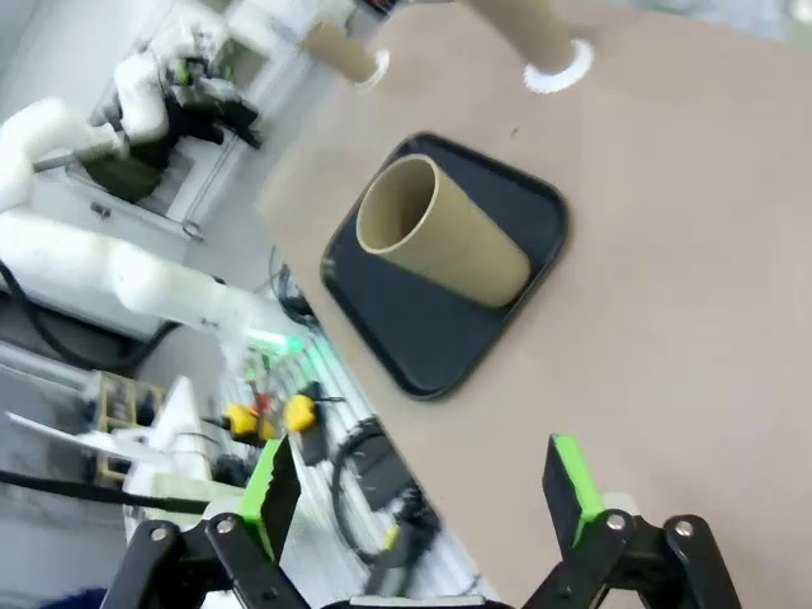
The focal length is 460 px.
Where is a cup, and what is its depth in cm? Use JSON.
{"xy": [491, 272], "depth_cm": 39.8}
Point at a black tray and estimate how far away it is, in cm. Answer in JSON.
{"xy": [429, 349], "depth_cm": 49.4}
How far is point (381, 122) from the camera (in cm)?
73.1
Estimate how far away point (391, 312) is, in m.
0.56
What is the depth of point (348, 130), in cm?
80.4
